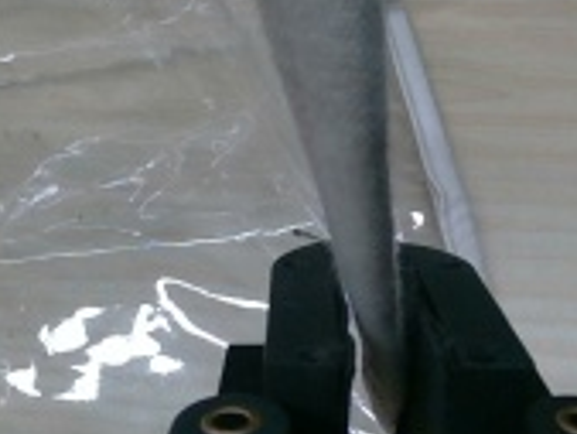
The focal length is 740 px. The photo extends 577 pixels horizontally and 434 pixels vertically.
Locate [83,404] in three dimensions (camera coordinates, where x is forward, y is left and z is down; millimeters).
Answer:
(212, 59, 54)

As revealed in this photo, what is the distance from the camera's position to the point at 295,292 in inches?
3.56

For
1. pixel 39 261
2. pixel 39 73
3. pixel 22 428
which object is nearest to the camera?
pixel 22 428

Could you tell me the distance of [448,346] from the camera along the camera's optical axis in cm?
7.7

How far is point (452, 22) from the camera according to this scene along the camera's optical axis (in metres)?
0.286

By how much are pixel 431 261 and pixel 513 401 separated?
0.094 feet

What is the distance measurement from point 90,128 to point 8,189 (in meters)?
0.038

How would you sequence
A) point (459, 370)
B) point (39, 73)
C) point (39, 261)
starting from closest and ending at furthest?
point (459, 370) < point (39, 261) < point (39, 73)

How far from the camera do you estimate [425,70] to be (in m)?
0.273

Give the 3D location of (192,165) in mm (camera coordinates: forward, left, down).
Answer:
(263, 33, -18)

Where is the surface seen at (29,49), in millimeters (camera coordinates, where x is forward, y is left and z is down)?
(321, 110, -71)

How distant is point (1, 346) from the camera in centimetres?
22.9

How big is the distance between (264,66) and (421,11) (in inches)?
2.56

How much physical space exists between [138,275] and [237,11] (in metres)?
0.131

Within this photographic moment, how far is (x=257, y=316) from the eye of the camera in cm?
22.0

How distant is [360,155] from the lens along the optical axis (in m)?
0.073

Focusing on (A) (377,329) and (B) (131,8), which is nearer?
(A) (377,329)

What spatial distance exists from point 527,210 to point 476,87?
0.186 ft

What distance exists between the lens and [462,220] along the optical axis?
0.229 m

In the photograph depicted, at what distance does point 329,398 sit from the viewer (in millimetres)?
75

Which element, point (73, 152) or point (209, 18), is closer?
point (73, 152)

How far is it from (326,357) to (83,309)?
17.1 centimetres
